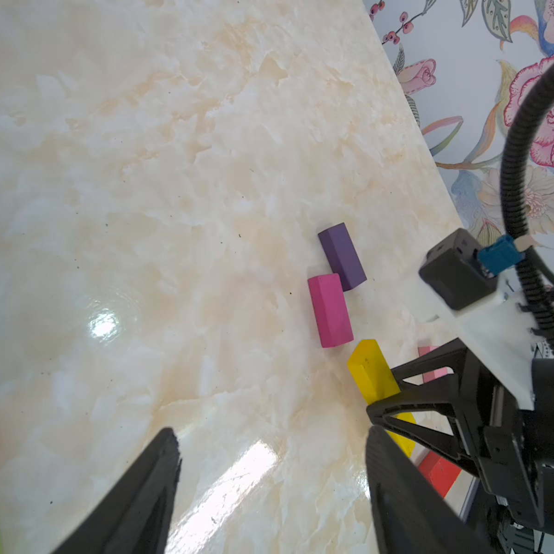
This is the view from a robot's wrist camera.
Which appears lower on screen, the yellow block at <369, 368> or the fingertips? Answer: the fingertips
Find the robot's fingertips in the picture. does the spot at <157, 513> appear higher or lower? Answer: lower
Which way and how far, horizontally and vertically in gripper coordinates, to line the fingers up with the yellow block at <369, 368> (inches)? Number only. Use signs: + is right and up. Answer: 2.8, -3.1
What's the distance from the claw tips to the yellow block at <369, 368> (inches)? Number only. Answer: 6.2
